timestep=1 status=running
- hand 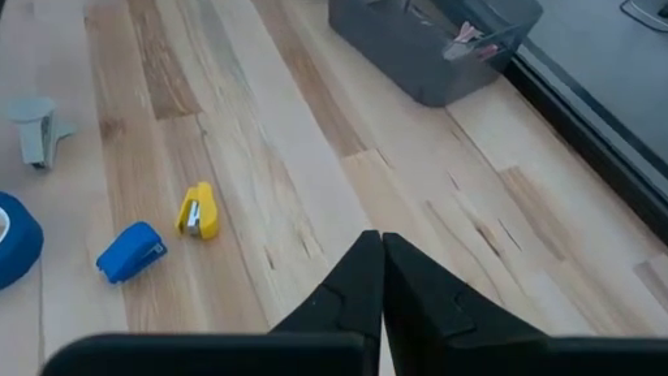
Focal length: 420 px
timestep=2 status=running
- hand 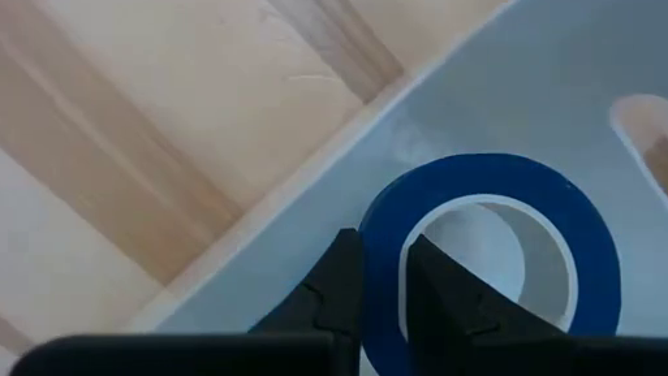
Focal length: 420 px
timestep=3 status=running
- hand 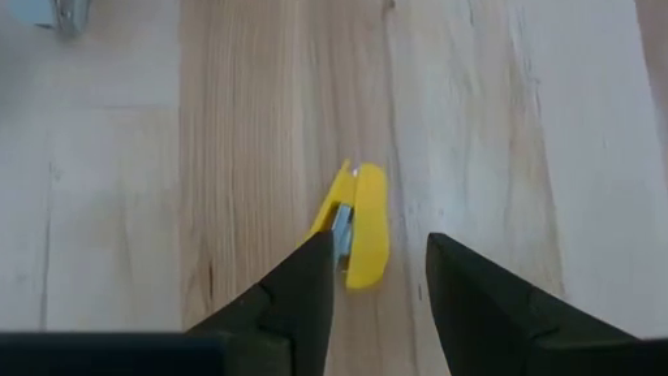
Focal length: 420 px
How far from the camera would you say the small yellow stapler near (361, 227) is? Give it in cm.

13.2

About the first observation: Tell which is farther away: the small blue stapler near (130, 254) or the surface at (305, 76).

surface at (305, 76)

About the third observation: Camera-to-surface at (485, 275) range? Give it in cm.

8.0

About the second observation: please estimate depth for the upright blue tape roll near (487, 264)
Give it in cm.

14.4

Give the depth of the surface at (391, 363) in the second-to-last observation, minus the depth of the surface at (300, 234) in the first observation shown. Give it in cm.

-21.3

